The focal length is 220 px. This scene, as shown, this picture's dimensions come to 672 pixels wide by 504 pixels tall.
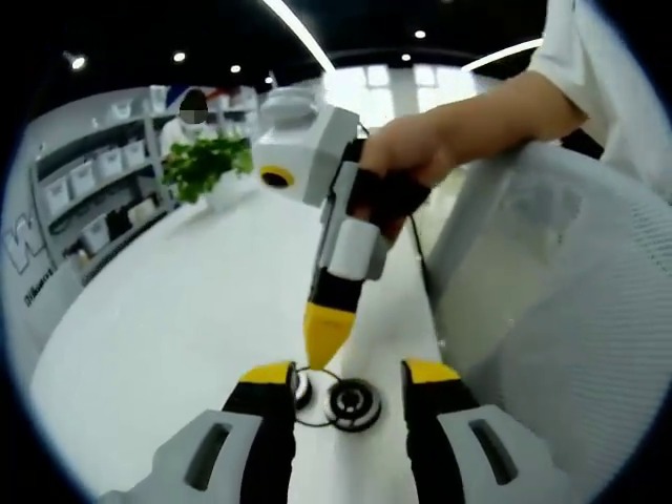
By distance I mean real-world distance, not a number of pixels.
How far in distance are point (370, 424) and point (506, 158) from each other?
27.3 centimetres

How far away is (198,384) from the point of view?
0.556 feet

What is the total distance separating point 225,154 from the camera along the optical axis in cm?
60.3

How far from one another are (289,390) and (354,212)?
0.097 metres

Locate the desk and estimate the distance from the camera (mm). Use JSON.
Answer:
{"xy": [190, 348], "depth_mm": 212}

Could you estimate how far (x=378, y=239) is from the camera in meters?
0.139

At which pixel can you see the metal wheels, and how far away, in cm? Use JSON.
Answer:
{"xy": [354, 403], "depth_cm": 13.6}

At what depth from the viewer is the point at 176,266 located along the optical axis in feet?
1.335

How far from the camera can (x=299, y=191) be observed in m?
0.162

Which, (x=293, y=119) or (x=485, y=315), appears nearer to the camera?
(x=293, y=119)

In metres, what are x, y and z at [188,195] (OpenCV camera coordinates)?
(-0.552, -0.222, 0.633)

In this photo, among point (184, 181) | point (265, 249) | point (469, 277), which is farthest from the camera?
point (184, 181)

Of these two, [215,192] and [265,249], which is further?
[215,192]

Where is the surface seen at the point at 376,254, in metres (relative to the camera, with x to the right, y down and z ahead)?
(0.021, -0.002, 0.139)

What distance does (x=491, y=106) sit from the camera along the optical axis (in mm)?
133

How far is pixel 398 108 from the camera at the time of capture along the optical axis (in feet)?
12.669

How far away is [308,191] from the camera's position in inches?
6.37

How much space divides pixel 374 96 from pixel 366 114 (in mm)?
482

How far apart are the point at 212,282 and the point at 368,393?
308 mm
